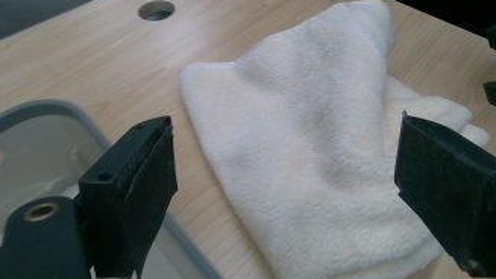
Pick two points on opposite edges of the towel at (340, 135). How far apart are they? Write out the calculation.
Actual span: about 22.3 cm
Opposite edges: (283, 31), (414, 272)
Apparent span = sqrt((414 - 283)^2 + (272 - 31)^2) = 274 px
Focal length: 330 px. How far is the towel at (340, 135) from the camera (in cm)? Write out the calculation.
Distance = focal length * actual span / apparent span = 330 * 22.3 / 274 = 26.9 cm
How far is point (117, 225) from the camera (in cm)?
6.8
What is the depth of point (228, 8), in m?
0.443
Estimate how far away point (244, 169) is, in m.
0.271
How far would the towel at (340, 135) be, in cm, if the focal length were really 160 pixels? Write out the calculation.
Distance = focal length * actual span / apparent span = 160 * 22.3 / 274 = 13.0 cm
